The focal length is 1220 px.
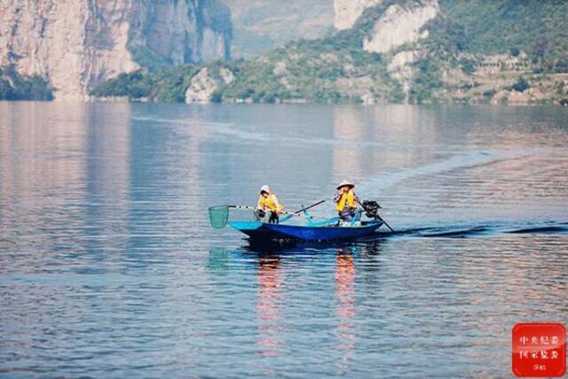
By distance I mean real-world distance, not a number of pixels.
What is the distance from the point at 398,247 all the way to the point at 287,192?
82.8ft

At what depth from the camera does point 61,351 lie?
3431cm

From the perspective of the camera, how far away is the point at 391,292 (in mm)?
42719

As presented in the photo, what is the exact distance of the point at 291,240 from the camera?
174 ft

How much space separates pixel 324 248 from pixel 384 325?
1466cm

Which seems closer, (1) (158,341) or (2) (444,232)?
(1) (158,341)

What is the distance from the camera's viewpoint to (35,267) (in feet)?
154

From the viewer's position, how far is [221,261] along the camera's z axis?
161 feet

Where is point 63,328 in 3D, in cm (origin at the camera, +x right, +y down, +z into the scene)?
(-663, 419, 3681)

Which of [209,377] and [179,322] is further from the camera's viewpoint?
[179,322]

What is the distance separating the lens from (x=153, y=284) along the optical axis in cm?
4391

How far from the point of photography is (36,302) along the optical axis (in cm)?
4047

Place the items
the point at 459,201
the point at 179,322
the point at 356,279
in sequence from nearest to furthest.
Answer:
the point at 179,322, the point at 356,279, the point at 459,201

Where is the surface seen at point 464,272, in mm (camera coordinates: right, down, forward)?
(6865, 3171, 46562)

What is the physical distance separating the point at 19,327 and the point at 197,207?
3228 centimetres

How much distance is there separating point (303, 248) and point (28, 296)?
554 inches

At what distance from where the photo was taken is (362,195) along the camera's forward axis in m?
76.7

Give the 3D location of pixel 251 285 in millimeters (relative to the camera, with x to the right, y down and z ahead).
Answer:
(-1157, 3423, 43750)

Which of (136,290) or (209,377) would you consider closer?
(209,377)

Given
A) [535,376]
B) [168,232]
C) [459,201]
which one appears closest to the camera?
[535,376]

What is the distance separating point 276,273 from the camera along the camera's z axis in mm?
45906

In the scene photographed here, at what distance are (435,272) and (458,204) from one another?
2405 centimetres

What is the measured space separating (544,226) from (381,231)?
857cm
